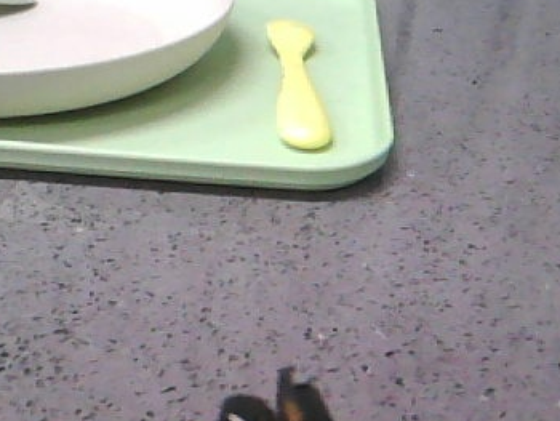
1. Distance from the tray at 344,64 to the yellow utensil at 296,104 in inches? Answer in a sentence.
The actual distance between the yellow utensil at 296,104 and the tray at 344,64 is close to 2.7 in.
2. Judging from the image, how far is point 24,200 from the plate at 74,24 in inches? Answer in a sentence.
As the crow flies, point 24,200 to the plate at 74,24 is 7.2 in.
3. How far does the camera sit from the yellow utensil at 296,104 in inches? Answer in a sentence.
The depth of the yellow utensil at 296,104 is 13.8 in.
4. how far away is the tray at 344,64 from the camera in this shot
(in inches) Answer in a sentence.
The range from the camera to the tray at 344,64 is 16.1 in.
5. How far from the camera would you say the plate at 74,24 is in inches? Answer in a sentence.
From the lens, the plate at 74,24 is about 17.1 in away.
6. how far is it point 44,101 to point 522,247
(in inches) Answer in a sentence.
Point 44,101 and point 522,247 sit about 7.4 in from each other.
7. Looking from the camera, how much further away is point 44,101 than point 176,392 in inches? Answer in a sentence.
The difference in camera distance, point 44,101 minus point 176,392, is 4.1 in.
